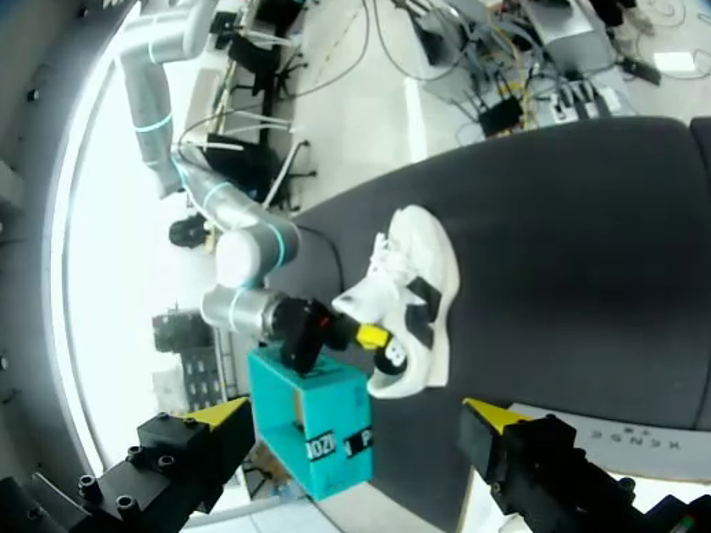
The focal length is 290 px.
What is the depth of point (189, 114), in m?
2.64
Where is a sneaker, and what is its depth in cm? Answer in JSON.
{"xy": [405, 294], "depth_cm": 40.1}
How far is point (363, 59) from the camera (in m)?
1.69
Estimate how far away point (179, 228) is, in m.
2.58
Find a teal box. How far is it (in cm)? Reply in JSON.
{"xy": [312, 416], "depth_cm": 51.3}
